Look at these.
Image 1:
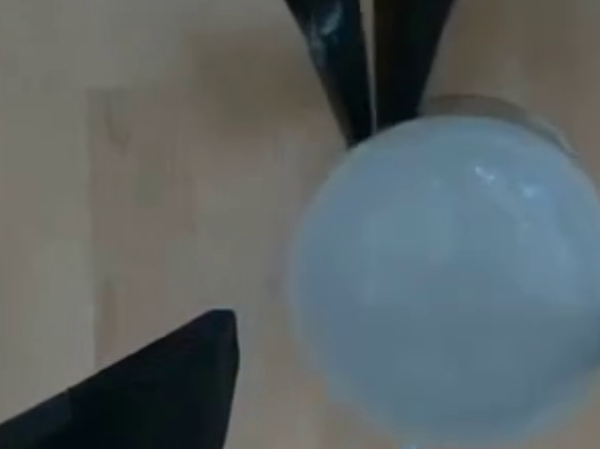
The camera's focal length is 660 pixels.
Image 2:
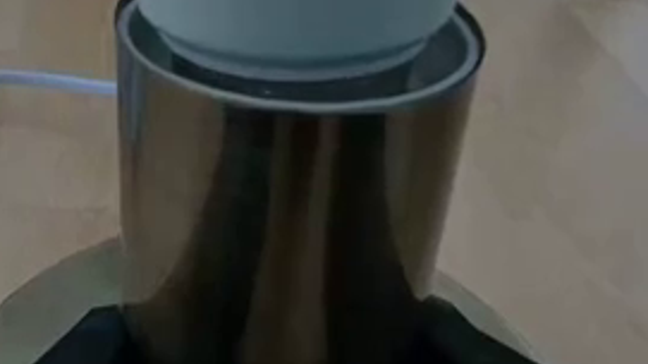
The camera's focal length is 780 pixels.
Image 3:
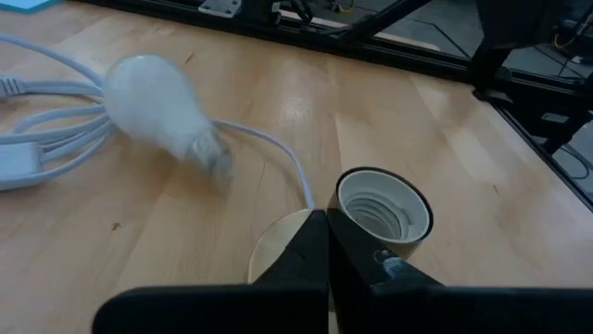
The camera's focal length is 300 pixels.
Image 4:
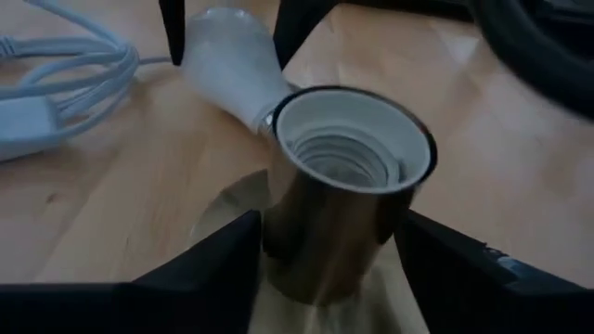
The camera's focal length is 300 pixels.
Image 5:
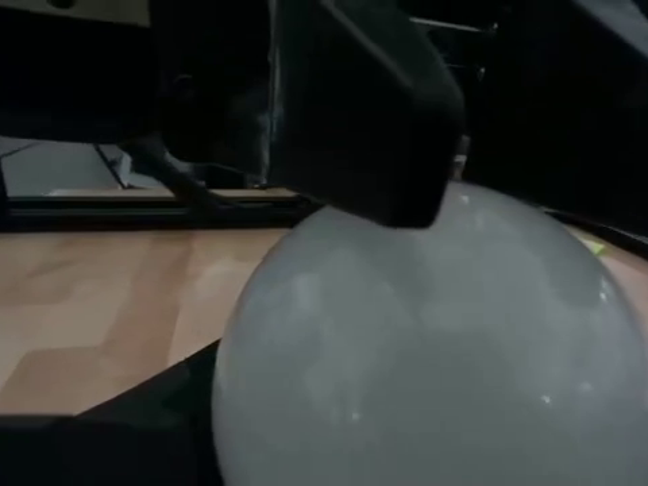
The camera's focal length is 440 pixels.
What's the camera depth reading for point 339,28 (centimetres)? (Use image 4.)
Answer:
32.9 cm
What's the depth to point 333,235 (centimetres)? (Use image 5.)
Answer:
6.3 cm
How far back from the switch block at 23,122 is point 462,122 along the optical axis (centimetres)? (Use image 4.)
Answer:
8.2 cm
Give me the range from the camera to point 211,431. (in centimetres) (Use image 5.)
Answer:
6.7 cm
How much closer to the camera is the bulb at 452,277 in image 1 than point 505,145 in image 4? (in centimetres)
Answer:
10.6 cm
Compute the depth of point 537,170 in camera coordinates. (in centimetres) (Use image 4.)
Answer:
20.0 cm
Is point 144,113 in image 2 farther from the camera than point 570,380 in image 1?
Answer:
nope
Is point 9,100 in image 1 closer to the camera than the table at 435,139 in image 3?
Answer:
yep
